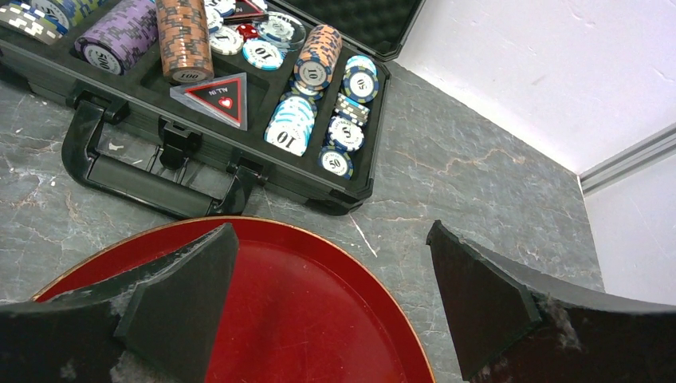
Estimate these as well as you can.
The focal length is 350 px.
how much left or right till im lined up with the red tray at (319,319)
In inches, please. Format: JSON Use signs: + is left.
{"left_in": 0.5}
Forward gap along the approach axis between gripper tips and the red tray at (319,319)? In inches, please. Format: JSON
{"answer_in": 0.7}
